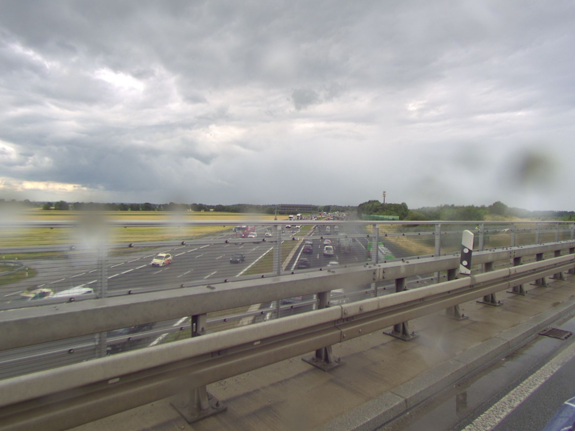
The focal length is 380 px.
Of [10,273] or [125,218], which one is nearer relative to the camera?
[125,218]

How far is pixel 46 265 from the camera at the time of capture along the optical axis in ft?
9.28

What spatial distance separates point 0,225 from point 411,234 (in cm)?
563

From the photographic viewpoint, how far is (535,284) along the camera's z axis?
791 cm

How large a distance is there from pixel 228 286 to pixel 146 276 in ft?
44.3

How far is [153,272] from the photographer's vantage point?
50.4 m

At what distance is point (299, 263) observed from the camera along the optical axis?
5607 centimetres

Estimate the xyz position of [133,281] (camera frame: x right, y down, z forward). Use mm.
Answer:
(-18262, 7491, 44559)

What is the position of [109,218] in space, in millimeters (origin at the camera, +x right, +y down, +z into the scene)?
(-1510, 23, 3165)

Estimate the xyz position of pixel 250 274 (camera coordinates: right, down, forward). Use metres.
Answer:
(-4.62, 7.16, 47.86)

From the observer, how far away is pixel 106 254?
10.5 feet

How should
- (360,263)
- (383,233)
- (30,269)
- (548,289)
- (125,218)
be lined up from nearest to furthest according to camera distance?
(125,218) → (360,263) → (383,233) → (548,289) → (30,269)

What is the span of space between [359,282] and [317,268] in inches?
474

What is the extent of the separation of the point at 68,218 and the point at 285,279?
44930mm

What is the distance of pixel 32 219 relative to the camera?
2849 mm

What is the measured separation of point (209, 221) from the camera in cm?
382

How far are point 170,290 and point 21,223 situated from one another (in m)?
40.8

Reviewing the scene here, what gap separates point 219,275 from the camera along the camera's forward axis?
169 ft

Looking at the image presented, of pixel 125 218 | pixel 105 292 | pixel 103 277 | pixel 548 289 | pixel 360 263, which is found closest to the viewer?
pixel 125 218

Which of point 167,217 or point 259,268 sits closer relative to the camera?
point 167,217

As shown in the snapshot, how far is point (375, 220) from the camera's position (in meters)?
5.75

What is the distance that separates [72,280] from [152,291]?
415 inches
